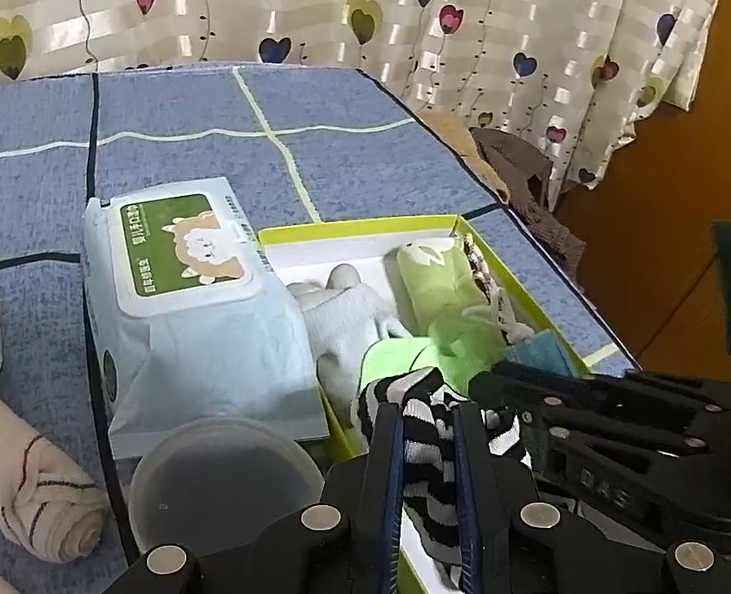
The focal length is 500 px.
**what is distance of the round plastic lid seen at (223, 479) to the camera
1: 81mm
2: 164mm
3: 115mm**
2

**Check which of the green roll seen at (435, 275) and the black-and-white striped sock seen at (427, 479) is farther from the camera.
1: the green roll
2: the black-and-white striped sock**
1

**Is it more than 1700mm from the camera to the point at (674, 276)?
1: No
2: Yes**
1

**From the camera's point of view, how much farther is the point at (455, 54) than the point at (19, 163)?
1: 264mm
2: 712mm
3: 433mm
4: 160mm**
3

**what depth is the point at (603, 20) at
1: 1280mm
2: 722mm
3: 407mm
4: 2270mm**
2

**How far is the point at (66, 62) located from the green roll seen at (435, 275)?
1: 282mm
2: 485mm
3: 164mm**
2

